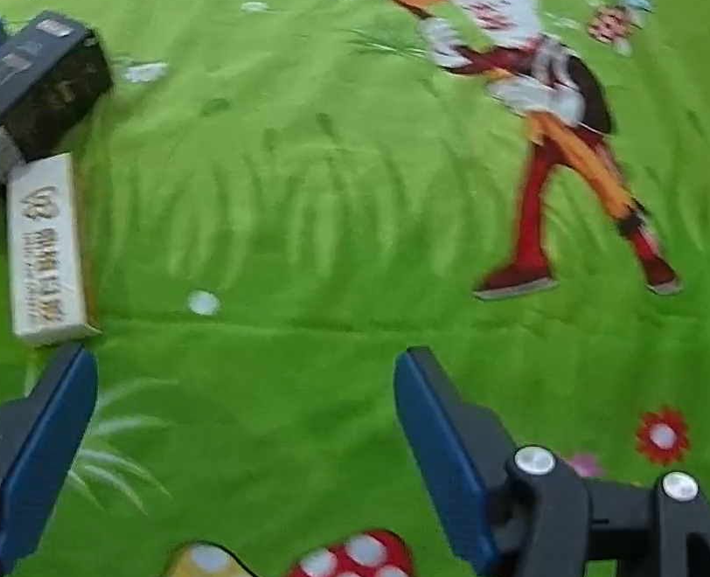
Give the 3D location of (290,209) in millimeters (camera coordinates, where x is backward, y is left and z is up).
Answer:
(-224, 27, 33)

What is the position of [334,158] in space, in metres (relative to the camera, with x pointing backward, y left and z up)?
(-0.236, 0.009, 0.058)

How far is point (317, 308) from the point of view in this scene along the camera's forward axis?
0.212 metres

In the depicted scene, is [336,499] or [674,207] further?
[674,207]

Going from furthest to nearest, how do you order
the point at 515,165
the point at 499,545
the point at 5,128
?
the point at 515,165, the point at 5,128, the point at 499,545

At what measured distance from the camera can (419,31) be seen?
0.902 ft

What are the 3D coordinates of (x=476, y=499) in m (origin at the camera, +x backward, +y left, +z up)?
(-0.080, -0.020, -0.034)

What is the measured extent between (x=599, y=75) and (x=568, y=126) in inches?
2.23

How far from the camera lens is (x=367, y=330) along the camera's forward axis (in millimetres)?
212

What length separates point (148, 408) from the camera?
0.187 m

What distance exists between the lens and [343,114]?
246 mm

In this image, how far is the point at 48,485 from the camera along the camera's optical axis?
0.270ft

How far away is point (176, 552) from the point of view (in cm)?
17.2

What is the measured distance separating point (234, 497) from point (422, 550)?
0.073 metres

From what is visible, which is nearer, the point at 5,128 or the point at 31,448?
the point at 31,448

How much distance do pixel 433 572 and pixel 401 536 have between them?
0.80 inches

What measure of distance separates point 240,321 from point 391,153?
0.338 feet

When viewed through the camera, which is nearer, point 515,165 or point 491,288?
point 491,288

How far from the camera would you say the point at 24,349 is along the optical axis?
0.605 ft

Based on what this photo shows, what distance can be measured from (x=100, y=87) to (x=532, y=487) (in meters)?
0.242

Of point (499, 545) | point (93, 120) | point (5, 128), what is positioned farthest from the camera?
point (93, 120)

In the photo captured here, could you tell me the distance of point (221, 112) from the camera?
23.5cm

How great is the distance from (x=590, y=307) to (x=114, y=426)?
0.675ft
